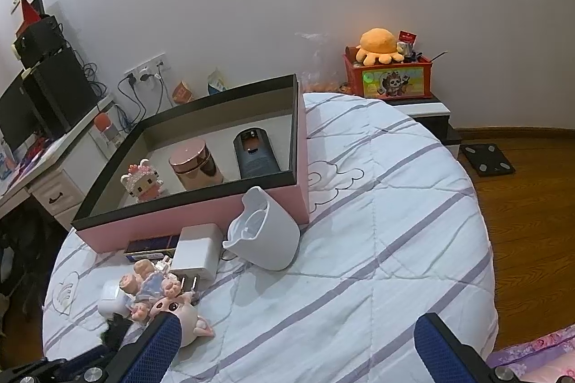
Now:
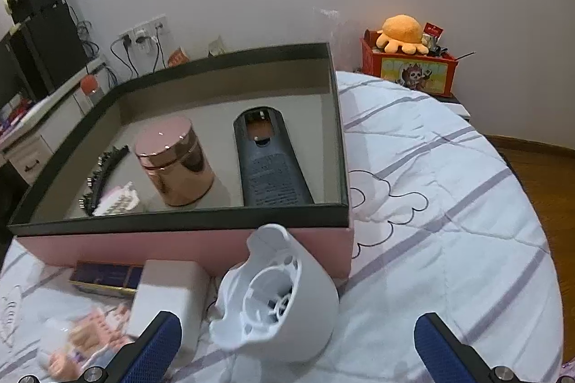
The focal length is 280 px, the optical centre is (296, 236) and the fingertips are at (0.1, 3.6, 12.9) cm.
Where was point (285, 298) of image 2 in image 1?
[261, 222]
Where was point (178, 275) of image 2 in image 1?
[203, 231]
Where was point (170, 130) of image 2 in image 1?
[192, 147]
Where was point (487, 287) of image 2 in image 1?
[406, 218]
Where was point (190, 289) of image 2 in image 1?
[211, 238]
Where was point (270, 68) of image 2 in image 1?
[256, 99]
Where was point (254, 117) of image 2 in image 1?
[247, 136]
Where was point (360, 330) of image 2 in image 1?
[314, 249]
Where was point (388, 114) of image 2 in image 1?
[343, 119]
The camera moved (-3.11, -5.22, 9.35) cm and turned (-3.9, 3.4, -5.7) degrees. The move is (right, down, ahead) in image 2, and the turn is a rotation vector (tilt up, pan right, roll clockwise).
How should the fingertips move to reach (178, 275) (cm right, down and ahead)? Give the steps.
Match in image 1: (203, 231)
Lens distortion: small
Corrected for the turn = (203, 231) rotated by (3.9, -3.4, 5.7) degrees = (186, 201)
Disparity in y = 201 - 275 = -74 px
Pixels from centre = 201 - 236 = -35 px
Depth = (focal length * move down - pixels from centre * move ahead) / disparity = (280 * (-5.22) - (-35) * 9.35) / (-74) = (-1461.6 - (-327.25)) / (-74) = -1134.35 / (-74) = 15.3 cm
Right of the camera ≈ -6.9 cm
Down from the camera ≈ 2.3 cm
From the fingertips = (right, down, depth) - fingertips = (-6.9, 2.3, 15.3) - (0.1, 3.6, 12.9) = (-7.0, -1.3, 2.4) cm
Would closing now pinch that exact spot? no
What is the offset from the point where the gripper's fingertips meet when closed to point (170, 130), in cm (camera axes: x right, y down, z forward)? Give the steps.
Match in image 1: (192, 147)
Lens distortion: noticeable, but triangulation still works here
Corrected for the turn = (192, 147) rotated by (3.9, -3.4, 5.7) degrees = (181, 112)
Disparity in y = 112 - 130 = -18 px
Pixels from centre = 112 - 236 = -124 px
Depth = (focal length * move down - pixels from centre * move ahead) / disparity = (280 * (-5.22) - (-124) * 9.35) / (-18) = (-1461.6 - (-1159.4)) / (-18) = -302.2 / (-18) = 16.8 cm
Right of the camera ≈ -8.7 cm
Down from the camera ≈ -7.3 cm
From the fingertips = (right, down, depth) - fingertips = (-8.7, -7.3, 16.8) - (0.1, 3.6, 12.9) = (-8.8, -10.9, 3.9) cm
Would closing now pinch that exact spot? no
